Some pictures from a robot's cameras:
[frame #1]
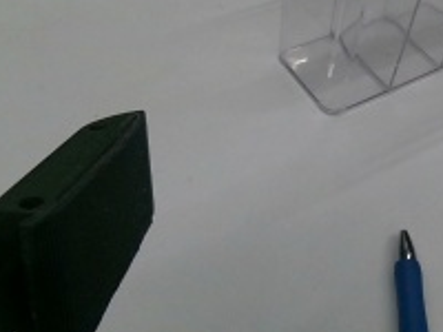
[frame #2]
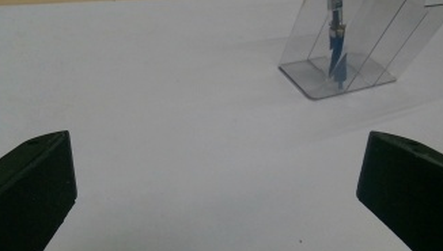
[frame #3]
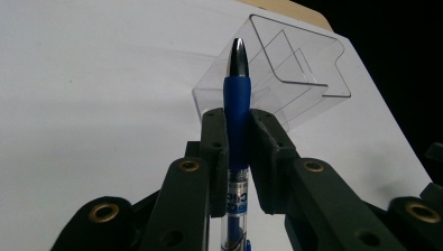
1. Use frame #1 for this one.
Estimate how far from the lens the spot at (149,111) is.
26.8 centimeters.
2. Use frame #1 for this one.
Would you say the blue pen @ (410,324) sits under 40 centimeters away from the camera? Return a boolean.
true
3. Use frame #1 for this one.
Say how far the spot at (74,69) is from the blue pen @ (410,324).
That's roughly 22.3 centimeters.
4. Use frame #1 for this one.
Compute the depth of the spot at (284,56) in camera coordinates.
Approximately 28.2 centimeters.
